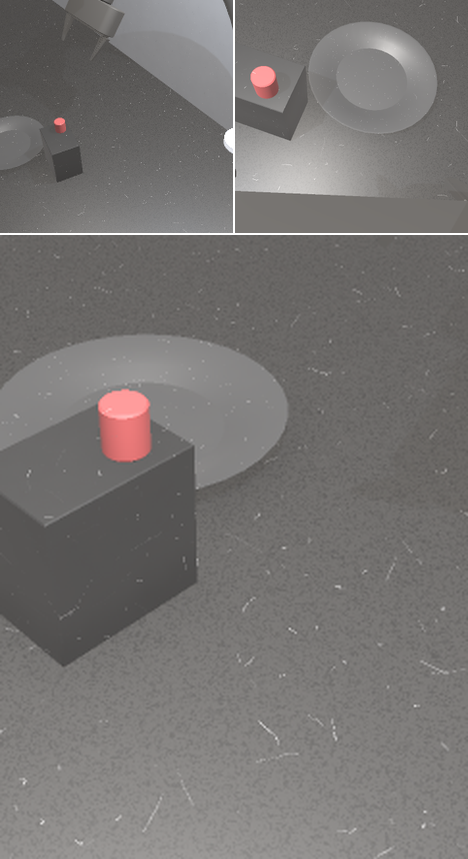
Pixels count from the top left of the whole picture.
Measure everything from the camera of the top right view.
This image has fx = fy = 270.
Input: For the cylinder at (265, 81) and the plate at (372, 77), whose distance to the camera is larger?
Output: The more distant is the plate.
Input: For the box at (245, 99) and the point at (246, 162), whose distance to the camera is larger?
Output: The more distant is the point at (246, 162).
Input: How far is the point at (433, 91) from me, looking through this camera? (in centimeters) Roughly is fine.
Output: 42 centimeters from the camera.
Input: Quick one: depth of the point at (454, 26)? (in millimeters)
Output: The point at (454, 26) sits about 503 millimeters away.
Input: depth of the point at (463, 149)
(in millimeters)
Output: Approximately 408 millimeters.
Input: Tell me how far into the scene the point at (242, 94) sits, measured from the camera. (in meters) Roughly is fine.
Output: Estimated at 0.30 meters.
